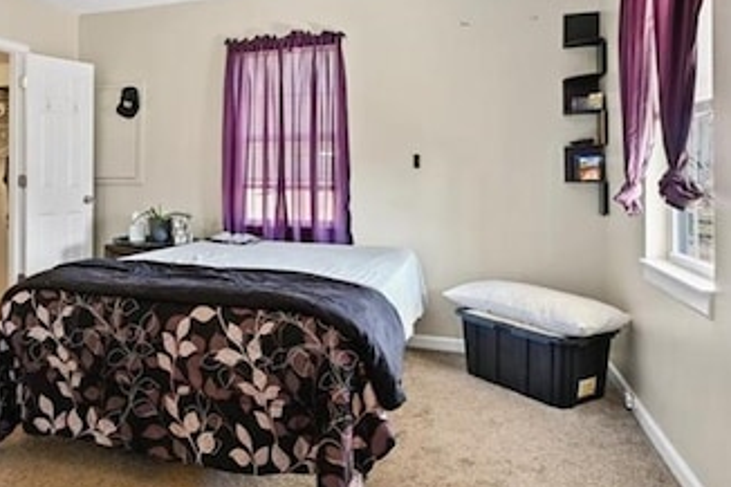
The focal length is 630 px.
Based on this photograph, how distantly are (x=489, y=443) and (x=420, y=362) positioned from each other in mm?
1155

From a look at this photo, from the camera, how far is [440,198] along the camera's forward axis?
4.40 metres

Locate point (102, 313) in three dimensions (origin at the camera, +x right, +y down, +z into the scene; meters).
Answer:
(-1.03, 0.27, 2.36)

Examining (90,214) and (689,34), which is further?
(90,214)

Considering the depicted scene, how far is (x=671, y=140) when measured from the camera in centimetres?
247

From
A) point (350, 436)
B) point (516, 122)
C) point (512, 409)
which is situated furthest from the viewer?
point (516, 122)

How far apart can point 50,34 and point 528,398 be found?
163 inches

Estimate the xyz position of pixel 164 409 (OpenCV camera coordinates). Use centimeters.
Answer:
(-75, 61, 233)

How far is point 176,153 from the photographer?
4.77 m

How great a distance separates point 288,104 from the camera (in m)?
4.44

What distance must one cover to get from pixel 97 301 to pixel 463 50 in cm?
294

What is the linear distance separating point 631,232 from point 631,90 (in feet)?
2.50

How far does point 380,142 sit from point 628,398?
2059 mm

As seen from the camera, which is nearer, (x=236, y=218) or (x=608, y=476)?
(x=608, y=476)

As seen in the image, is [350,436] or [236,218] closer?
[350,436]

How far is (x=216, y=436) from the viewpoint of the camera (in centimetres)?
231

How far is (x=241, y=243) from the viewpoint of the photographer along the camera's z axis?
4205 mm

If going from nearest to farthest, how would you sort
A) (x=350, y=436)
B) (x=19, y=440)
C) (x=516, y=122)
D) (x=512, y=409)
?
(x=350, y=436), (x=19, y=440), (x=512, y=409), (x=516, y=122)

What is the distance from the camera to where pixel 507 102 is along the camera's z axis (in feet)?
13.9

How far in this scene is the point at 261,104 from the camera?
176 inches

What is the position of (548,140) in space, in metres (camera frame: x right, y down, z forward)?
(1.11, -0.67, 4.23)

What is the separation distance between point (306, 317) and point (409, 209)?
7.50 ft

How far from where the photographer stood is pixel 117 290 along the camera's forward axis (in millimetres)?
2376
